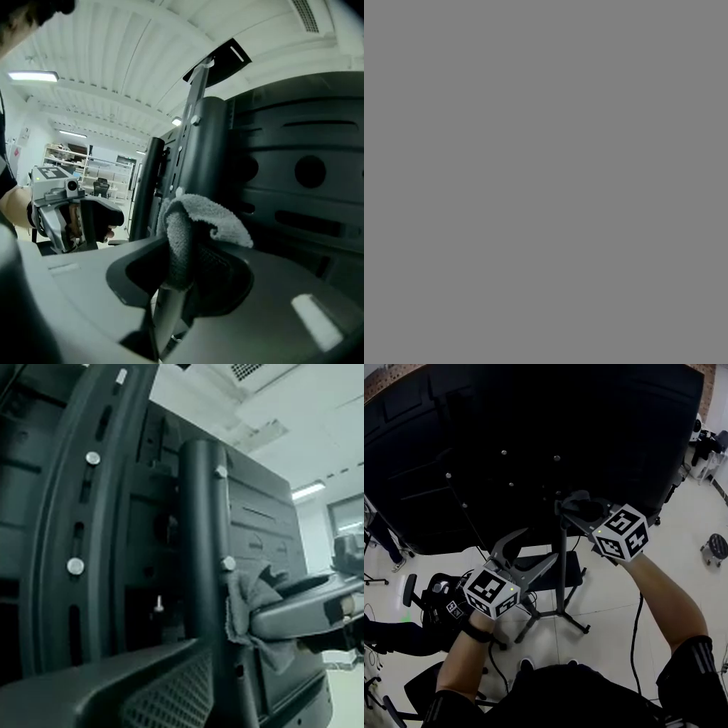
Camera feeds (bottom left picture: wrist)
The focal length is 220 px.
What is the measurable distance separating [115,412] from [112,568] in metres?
0.151

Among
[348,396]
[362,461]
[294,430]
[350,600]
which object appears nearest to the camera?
[350,600]

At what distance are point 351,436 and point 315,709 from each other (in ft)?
9.050

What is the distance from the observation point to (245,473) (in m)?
0.506

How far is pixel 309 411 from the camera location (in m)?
1.330

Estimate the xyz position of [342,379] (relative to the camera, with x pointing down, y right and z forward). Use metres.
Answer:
(-1.121, 0.922, 0.986)

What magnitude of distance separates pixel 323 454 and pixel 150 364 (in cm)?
287.5

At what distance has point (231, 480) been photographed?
0.457 m

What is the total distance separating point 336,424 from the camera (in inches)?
69.97

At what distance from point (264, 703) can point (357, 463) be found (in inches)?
133.81

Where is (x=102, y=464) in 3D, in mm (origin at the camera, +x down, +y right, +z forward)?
(-69, -73, 208)

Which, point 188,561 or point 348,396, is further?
point 348,396

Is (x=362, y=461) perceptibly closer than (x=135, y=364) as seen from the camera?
No

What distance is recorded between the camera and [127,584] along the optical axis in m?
0.201

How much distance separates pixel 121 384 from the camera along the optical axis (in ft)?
0.760

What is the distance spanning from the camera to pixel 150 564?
218mm

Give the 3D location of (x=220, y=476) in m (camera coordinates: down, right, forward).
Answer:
(-0.068, 0.034, 0.217)

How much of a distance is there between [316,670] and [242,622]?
1.540 feet

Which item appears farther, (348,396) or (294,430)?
(294,430)

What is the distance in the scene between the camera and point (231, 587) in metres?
0.182

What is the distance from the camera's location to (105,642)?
0.176 m

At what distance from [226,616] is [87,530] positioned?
0.426 ft

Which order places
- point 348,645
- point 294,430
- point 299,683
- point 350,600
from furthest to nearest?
point 294,430 → point 299,683 → point 348,645 → point 350,600
